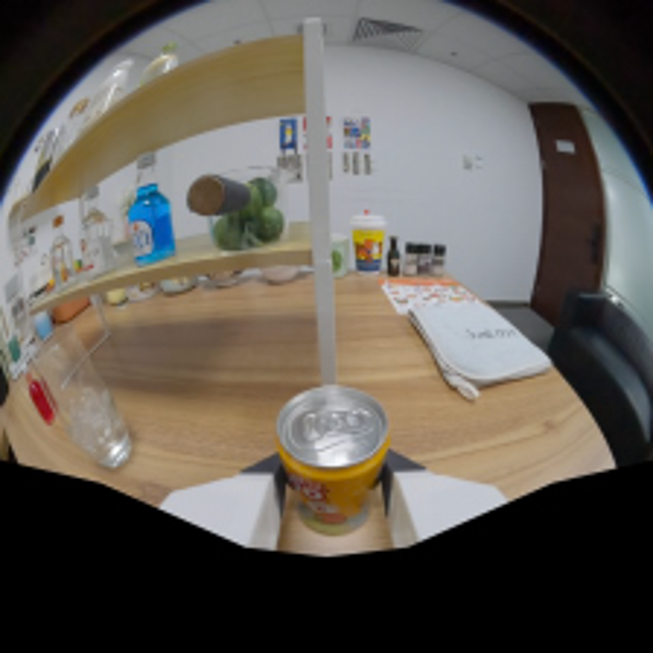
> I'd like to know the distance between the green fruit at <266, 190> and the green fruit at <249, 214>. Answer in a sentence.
Going straight from the green fruit at <266, 190> to the green fruit at <249, 214> covers 1.9 cm.
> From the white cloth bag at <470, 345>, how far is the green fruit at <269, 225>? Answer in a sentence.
As the crow flies, the white cloth bag at <470, 345> to the green fruit at <269, 225> is 28.1 cm.
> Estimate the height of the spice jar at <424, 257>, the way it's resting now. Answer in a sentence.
As it sits, the spice jar at <424, 257> is 7.7 cm tall.
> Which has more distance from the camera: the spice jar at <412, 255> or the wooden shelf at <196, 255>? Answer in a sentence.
When the wooden shelf at <196, 255> and the spice jar at <412, 255> are compared by camera distance, the farther is the spice jar.
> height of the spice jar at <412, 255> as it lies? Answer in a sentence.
The spice jar at <412, 255> rises 7.5 cm from the work surface.
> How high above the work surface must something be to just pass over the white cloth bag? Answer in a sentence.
The top of the white cloth bag is 2.3 cm above the work surface.
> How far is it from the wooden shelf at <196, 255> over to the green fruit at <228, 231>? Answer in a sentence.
Measured point to point, the wooden shelf at <196, 255> and the green fruit at <228, 231> are 4.0 cm apart.
